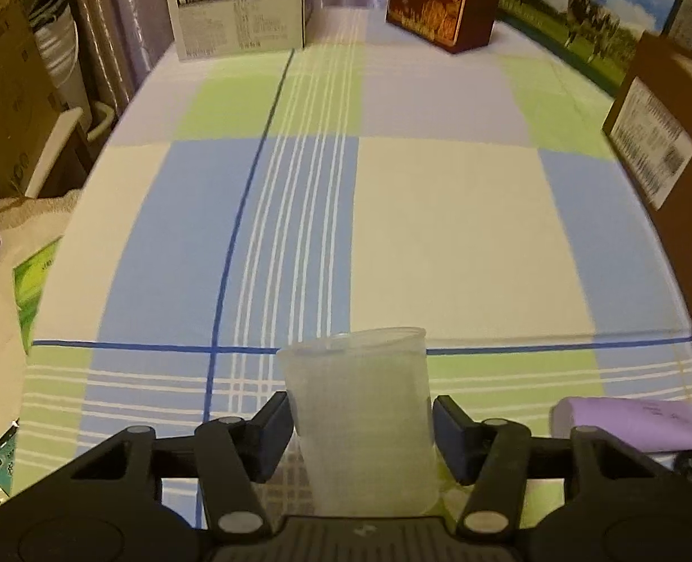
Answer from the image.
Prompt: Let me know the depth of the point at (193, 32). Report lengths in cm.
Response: roughly 34.9 centimetres

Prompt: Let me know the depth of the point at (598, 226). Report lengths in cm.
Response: roughly 26.7 centimetres

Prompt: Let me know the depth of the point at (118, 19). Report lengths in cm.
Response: roughly 102.2 centimetres

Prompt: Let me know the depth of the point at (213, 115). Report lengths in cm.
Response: roughly 32.2 centimetres

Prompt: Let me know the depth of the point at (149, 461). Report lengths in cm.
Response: roughly 7.6 centimetres

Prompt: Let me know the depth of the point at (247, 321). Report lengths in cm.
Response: roughly 22.2 centimetres

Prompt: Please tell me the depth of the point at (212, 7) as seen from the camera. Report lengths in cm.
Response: roughly 32.9 centimetres

